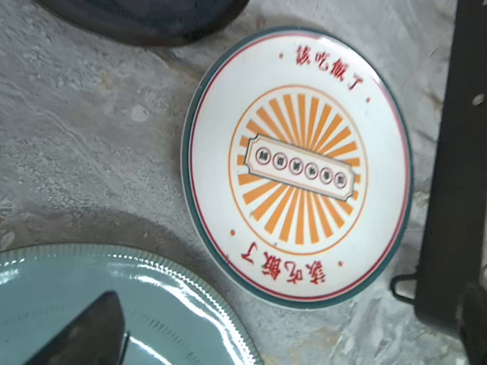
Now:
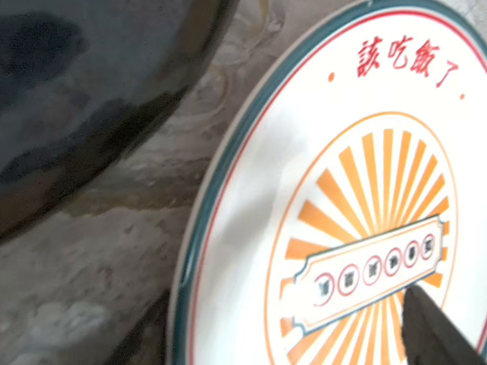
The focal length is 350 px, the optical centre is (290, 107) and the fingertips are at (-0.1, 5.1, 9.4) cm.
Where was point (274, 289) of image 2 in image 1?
[237, 137]
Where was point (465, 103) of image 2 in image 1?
[369, 105]
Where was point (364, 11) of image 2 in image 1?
[301, 31]
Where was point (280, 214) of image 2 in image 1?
[246, 105]
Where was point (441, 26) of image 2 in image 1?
[349, 54]
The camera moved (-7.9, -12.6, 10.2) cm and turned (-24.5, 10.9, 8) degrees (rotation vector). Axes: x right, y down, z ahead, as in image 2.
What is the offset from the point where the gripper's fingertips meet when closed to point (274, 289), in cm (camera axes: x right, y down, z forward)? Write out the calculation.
Match in image 1: (237, 137)
Lens distortion: small
Corrected for the turn = (237, 137) rotated by (24.5, -10.9, -8) degrees = (154, -7)
Shift in y = -7 - 289 = -296 px
Pixels from centre = -7 - 107 = -114 px
Depth = (focal length * move down - pixels from centre * move ahead) / shift = (350 * (-12.6) - (-114) * 10.2) / (-296) = (-4410 - (-1162.8)) / (-296) = -3247.2 / (-296) = 11.0 cm
Right of the camera: about -0.5 cm
Down from the camera: about 5.3 cm
Offset = (right, down, depth) - fingertips = (-0.5, 5.3, 11.0) - (-0.1, 5.1, 9.4) = (-0.4, 0.2, 1.6) cm
Is that point where the fingertips would close? maybe
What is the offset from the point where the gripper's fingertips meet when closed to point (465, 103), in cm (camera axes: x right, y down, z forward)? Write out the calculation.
Match in image 1: (369, 105)
Lens distortion: small
Corrected for the turn = (369, 105) rotated by (24.5, -10.9, -8) degrees = (293, -60)
Shift in x = 293 - 465 = -172 px
Pixels from centre = 293 - 290 = 3 px
Depth = (focal length * move right - pixels from centre * move ahead) / shift = (350 * (-7.9) - 3 * 10.2) / (-172) = (-2765 - 30.6) / (-172) = -2795.6 / (-172) = 16.3 cm
Right of the camera = (x - centre x) * depth / focal length = (465 - 290) * 16.3 / 350 = 8.2 cm
Down from the camera = (y - centre y) * depth / focal length = (103 - 107) * 16.3 / 350 = -0.2 cm
Offset = (right, down, depth) - fingertips = (8.2, -0.2, 16.3) - (-0.1, 5.1, 9.4) = (8.3, -5.3, 6.9) cm
Is that point where the fingertips would close? no
